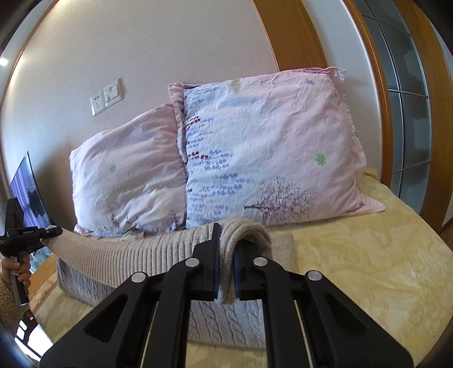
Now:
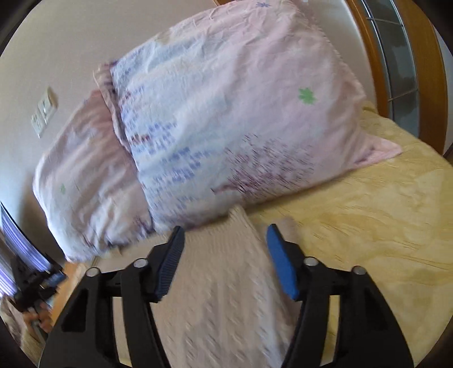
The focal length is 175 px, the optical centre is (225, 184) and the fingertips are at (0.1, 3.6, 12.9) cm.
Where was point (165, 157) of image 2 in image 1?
[217, 174]
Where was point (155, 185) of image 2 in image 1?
[201, 192]
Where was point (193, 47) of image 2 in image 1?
[256, 104]
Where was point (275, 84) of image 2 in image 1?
[302, 148]
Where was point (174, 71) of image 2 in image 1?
[239, 117]
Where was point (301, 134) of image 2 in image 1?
[311, 183]
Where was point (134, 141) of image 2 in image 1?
[193, 156]
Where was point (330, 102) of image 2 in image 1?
[335, 166]
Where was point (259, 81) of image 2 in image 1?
[293, 143]
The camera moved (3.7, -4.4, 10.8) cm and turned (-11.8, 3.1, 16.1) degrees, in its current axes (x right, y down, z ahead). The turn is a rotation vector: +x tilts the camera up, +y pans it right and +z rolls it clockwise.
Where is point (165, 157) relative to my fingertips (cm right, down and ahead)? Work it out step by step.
Match in image 1: (217, 174)
Lens distortion: too large to triangulate
Depth by eye ≈ 24.5 cm
Right of the camera ≈ -9.0 cm
Down from the camera ≈ -4.0 cm
From the fingertips = (right, down, depth) - fingertips = (-9.0, -4.0, 24.5) - (0.1, 3.6, 12.9) = (-9.1, -7.6, 11.6) cm
Between the fingers? no
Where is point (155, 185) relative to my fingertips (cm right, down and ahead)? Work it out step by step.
Match in image 1: (201, 192)
Lens distortion: too large to triangulate
Depth by eye ≈ 27.1 cm
Right of the camera ≈ -11.6 cm
Down from the camera ≈ 0.3 cm
From the fingertips = (right, down, depth) - fingertips = (-11.6, 0.3, 27.1) - (0.1, 3.6, 12.9) = (-11.7, -3.3, 14.2) cm
Between the fingers? no
